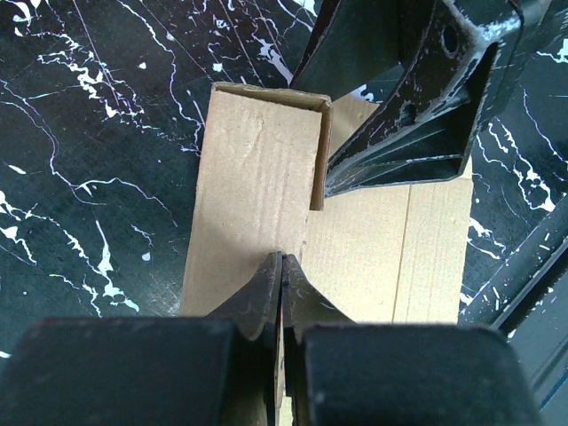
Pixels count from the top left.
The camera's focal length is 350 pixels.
Compare the spot at (271,68) with the spot at (99,382): which one is closer to the camera? Answer in a sentence. That would be the spot at (99,382).
Compare the spot at (519,41) with the spot at (247,37): which one is closer to the camera? Answer in a sentence. That would be the spot at (519,41).
Compare the spot at (264,403) with the spot at (419,151): which one is closer to the camera? Answer in a sentence. That would be the spot at (264,403).
What depth would a depth sensor at the camera report for the spot at (228,113), in mm? Tell me briefly. 148 millimeters, roughly.
